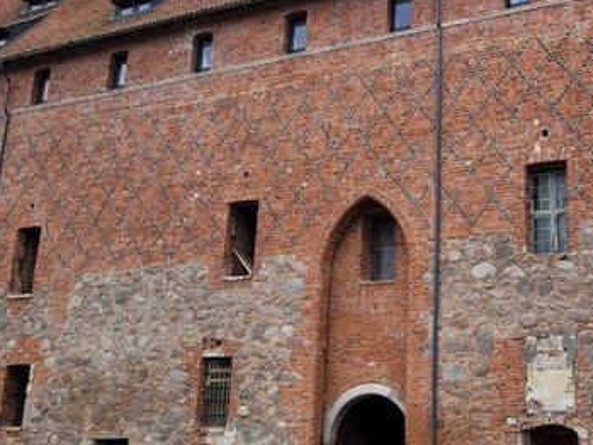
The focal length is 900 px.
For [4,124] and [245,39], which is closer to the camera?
[245,39]

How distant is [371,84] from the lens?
15.8 meters

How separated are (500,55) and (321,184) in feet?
12.6

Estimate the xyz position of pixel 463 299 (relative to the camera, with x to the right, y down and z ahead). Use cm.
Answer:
(258, 120, 1381)

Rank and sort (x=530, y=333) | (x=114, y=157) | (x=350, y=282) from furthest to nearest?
(x=114, y=157), (x=350, y=282), (x=530, y=333)

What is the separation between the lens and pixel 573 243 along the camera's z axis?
42.8 ft

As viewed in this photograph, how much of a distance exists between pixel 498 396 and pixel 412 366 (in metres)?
1.52

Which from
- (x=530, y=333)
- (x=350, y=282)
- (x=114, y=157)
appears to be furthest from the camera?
(x=114, y=157)

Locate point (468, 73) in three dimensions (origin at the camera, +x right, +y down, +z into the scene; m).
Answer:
(2.85, -2.47, 14.73)

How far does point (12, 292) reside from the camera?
65.0 feet

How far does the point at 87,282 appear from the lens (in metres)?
18.6

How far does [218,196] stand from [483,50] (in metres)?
5.72

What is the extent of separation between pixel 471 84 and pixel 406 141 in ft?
4.77

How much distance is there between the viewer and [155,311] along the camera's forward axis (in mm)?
17386

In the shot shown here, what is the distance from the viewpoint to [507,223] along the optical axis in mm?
13695

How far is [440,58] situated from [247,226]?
4.92 meters

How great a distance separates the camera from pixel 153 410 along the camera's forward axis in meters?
16.8

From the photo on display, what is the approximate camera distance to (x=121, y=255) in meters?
18.2

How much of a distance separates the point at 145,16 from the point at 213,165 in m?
4.41

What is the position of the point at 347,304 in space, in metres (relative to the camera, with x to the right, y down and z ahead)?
(0.88, 1.41, 15.49)

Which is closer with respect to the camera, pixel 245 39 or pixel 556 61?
pixel 556 61

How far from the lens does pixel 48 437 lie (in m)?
18.1

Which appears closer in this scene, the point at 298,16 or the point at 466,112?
the point at 466,112
